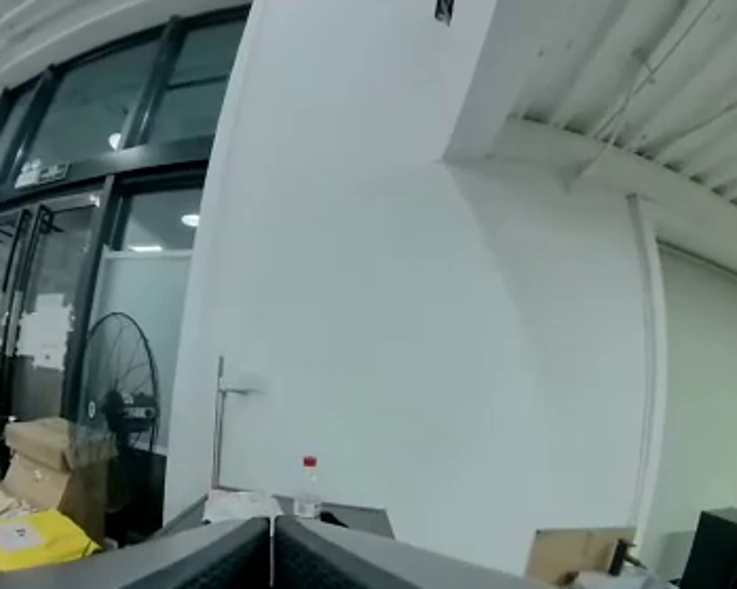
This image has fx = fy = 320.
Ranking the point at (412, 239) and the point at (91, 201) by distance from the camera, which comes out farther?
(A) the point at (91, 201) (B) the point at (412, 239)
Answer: (A) the point at (91, 201)
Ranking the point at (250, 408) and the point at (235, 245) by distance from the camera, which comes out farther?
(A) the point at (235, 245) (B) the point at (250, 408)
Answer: (A) the point at (235, 245)
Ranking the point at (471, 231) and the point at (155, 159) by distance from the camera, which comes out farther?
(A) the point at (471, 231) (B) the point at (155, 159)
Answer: (B) the point at (155, 159)
